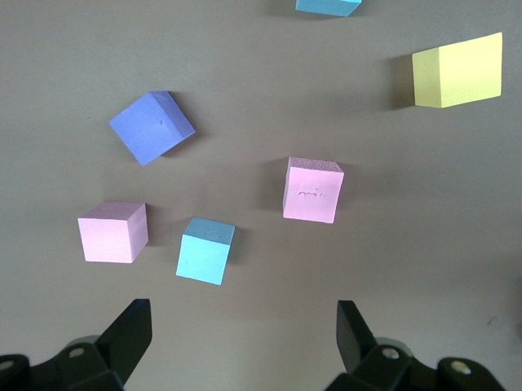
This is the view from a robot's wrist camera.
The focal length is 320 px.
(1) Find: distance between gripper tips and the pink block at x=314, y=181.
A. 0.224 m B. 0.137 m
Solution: A. 0.224 m
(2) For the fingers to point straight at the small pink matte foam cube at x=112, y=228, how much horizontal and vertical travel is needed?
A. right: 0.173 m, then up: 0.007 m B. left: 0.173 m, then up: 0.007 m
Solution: B. left: 0.173 m, then up: 0.007 m
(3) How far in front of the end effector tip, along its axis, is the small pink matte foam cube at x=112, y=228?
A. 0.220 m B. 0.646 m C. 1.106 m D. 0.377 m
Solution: A. 0.220 m
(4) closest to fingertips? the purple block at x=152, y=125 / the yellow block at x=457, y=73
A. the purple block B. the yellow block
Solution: A. the purple block
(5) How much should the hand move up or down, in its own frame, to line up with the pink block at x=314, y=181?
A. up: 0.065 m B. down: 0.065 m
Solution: A. up: 0.065 m
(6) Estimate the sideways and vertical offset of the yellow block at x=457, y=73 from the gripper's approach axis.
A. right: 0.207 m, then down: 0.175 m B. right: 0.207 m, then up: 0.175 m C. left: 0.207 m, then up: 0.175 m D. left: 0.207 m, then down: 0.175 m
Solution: B. right: 0.207 m, then up: 0.175 m
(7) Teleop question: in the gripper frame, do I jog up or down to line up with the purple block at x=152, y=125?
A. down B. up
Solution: B. up
